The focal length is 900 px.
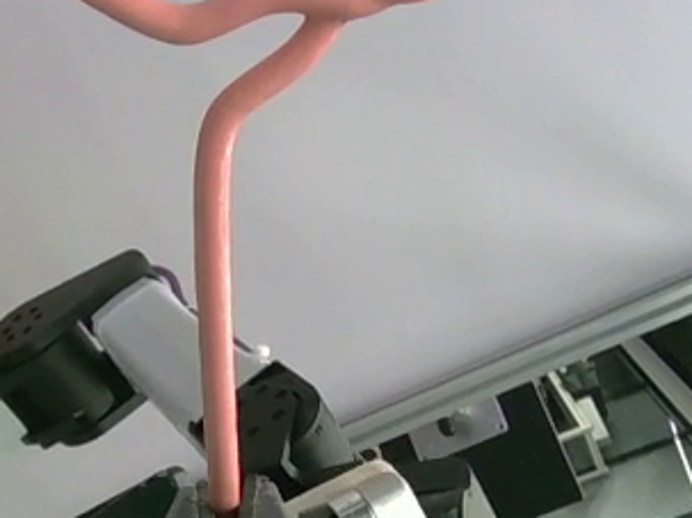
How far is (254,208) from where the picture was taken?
2.793ft

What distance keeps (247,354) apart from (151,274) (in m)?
0.15

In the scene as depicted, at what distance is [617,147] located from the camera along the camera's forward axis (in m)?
0.85

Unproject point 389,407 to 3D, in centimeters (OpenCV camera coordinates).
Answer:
(4.2, 15.2, 90.8)

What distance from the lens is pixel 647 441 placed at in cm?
552.3

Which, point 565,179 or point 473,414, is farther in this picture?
point 473,414

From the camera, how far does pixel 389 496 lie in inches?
9.94

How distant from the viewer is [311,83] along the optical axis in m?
0.82

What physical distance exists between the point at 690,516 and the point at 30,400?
507.9 cm

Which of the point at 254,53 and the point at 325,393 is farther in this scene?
the point at 325,393

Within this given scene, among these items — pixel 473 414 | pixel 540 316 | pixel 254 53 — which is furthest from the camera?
pixel 473 414

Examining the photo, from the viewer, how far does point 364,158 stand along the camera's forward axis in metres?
0.84

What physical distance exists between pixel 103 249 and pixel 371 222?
26.0 centimetres

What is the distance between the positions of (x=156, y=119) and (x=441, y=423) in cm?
48.2

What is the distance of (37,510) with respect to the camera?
92.1cm

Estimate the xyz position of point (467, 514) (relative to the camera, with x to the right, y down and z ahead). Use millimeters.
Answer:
(45, 96, 333)

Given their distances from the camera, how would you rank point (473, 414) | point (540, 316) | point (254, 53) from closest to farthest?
point (254, 53) < point (540, 316) < point (473, 414)

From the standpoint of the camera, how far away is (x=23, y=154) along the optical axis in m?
0.83

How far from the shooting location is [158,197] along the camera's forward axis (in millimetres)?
847

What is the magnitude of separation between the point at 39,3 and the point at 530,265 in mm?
510

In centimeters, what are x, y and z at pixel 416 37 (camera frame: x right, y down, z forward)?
(5.8, -19.0, 81.7)

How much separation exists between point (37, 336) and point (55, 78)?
0.34 meters
